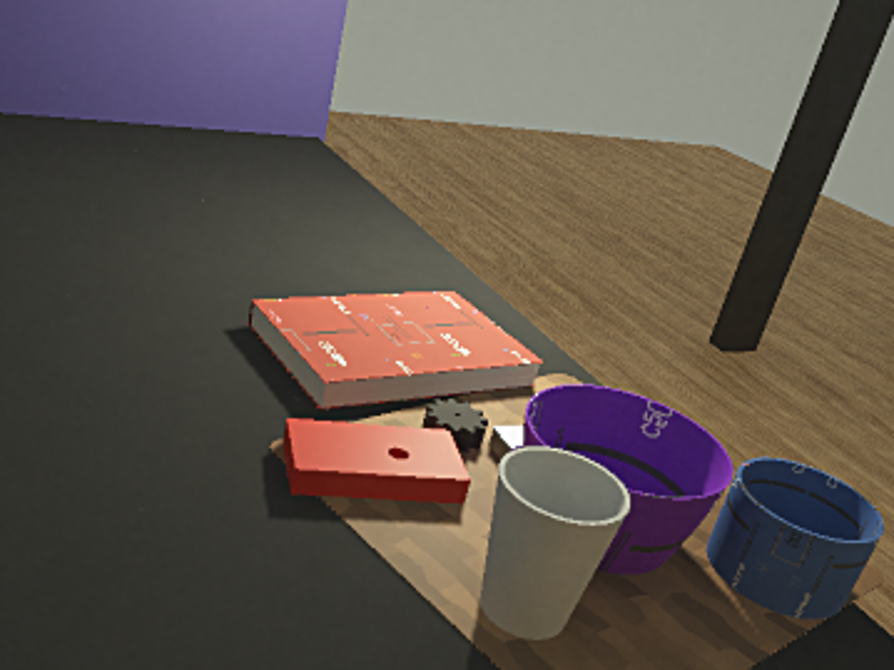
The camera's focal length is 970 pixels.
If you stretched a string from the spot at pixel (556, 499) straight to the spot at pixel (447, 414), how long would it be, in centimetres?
18.5 centimeters
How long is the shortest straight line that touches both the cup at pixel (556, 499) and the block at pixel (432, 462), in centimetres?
8.1 centimeters
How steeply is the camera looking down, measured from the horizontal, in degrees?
24°
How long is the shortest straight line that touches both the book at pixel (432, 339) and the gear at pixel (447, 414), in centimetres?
3.4 centimeters
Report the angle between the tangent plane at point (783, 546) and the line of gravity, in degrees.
0°
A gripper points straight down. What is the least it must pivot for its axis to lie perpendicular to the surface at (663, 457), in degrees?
76°
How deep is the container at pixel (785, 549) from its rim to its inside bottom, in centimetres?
6.5 centimeters
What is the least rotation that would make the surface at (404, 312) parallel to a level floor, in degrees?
0°
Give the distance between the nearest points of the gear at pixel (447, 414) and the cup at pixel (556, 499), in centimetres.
15.2 centimeters
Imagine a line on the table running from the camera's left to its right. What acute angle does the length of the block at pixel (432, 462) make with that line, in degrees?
14°
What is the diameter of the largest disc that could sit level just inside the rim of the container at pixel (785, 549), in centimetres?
9.6 centimeters
